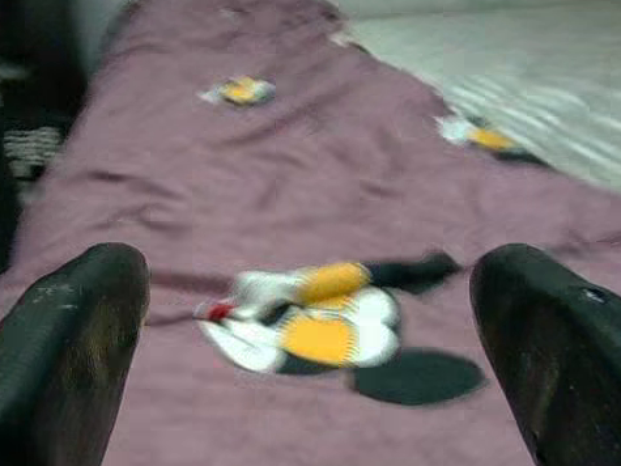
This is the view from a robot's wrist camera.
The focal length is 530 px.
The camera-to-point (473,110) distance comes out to 64.7 cm.
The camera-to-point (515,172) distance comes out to 42.1 cm.
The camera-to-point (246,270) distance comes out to 31.1 cm.
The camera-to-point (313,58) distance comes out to 81.8 cm.
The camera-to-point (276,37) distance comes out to 97.0 cm.
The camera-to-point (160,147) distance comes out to 52.4 cm.
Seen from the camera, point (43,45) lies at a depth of 98.8 cm.
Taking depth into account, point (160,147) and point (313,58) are 37.8 cm apart.
